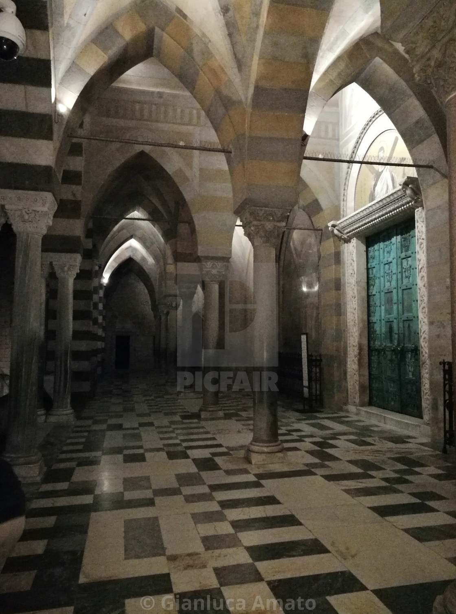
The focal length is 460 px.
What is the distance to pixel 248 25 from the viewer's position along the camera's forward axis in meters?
5.32

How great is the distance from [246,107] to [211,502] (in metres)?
4.46

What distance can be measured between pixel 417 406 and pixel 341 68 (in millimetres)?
5377

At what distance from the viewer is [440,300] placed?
669 cm

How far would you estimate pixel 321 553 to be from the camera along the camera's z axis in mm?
3139

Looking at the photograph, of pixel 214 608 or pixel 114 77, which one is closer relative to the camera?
pixel 214 608

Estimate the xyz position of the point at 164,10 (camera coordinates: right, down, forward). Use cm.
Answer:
(-76, -358, 559)

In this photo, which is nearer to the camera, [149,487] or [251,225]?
[149,487]

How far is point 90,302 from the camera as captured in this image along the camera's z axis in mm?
12359

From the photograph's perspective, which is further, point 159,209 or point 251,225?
point 159,209

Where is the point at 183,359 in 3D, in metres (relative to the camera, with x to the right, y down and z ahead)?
(-1.45, 1.72, 15.20)

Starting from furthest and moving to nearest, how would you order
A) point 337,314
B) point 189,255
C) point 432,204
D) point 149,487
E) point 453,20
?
point 189,255 > point 337,314 > point 432,204 > point 149,487 > point 453,20

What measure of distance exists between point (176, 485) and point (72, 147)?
20.7 feet

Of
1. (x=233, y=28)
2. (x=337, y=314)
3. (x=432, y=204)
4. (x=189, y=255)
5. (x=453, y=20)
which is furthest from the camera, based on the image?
(x=189, y=255)

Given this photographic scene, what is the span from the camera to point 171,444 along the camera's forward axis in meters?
6.60

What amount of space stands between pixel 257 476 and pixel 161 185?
9.76 meters

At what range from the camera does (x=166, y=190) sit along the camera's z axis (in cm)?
1296

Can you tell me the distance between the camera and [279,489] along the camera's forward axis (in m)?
4.55

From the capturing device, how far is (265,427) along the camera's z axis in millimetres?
5578

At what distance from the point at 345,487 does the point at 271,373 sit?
1.49 meters

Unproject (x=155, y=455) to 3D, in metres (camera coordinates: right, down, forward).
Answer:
(-0.93, 1.90, 5.96)

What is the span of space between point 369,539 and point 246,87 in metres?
4.92

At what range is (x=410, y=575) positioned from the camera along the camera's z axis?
284 cm
